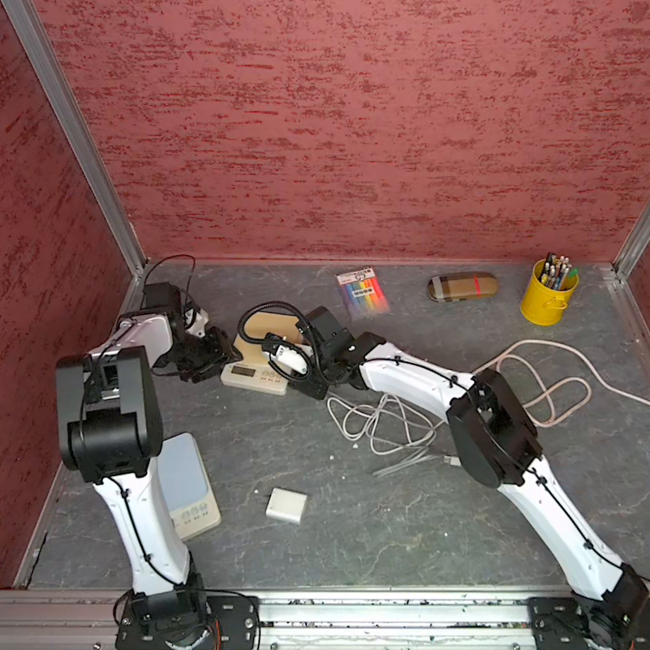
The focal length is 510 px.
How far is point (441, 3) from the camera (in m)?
0.813
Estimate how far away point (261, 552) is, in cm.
82.5
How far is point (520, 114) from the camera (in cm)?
96.2
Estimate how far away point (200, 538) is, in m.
0.829
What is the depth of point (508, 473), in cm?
63.0
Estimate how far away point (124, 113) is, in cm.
97.2
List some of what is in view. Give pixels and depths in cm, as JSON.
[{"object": "white grey kitchen scale", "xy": [194, 493], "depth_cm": 86.8}, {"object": "brown plaid pencil case", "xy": [442, 287], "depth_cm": 114.7}, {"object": "aluminium front rail frame", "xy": [304, 629], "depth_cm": 76.5}, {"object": "small white square box", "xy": [285, 504], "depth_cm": 85.4}, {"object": "rainbow highlighter pack", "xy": [363, 292], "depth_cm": 115.1}, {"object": "yellow pen cup", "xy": [544, 304], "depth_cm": 107.1}]
